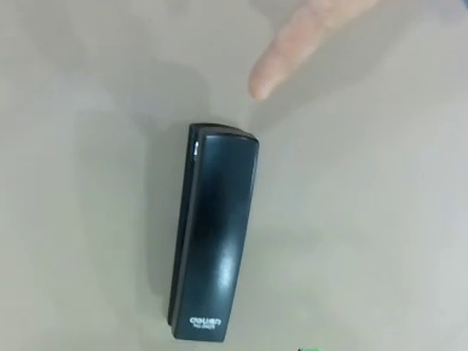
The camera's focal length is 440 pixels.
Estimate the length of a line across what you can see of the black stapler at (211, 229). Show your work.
True span: about 11.3 cm
Edge pixels: (198, 341), (225, 126)
Apparent span = sqrt((225 - 198)^2 + (341 - 126)^2) = 217 px
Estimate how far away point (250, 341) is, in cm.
27.0
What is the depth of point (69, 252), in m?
0.255
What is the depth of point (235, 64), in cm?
24.3
